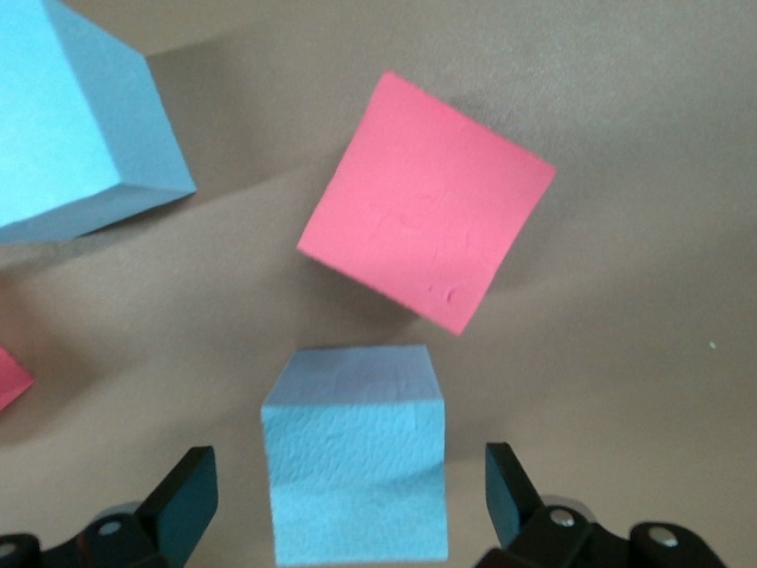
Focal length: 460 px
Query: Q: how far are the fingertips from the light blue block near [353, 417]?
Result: around 2.3 centimeters
